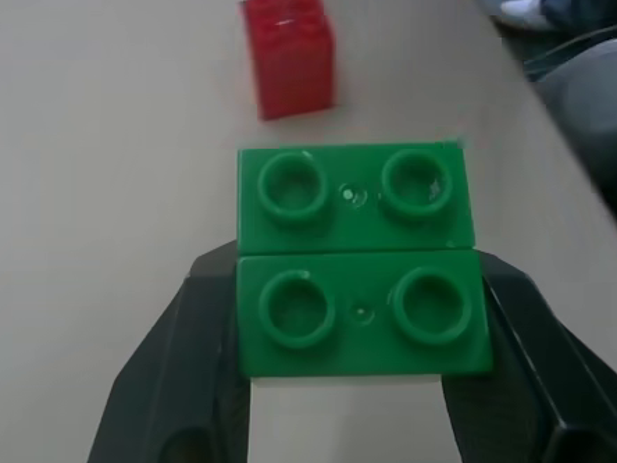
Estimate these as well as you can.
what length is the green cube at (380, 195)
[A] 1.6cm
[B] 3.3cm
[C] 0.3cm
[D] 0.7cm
B
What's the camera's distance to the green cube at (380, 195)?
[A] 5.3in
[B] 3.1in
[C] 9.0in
B
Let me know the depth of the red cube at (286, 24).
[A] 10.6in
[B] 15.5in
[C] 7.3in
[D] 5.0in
C
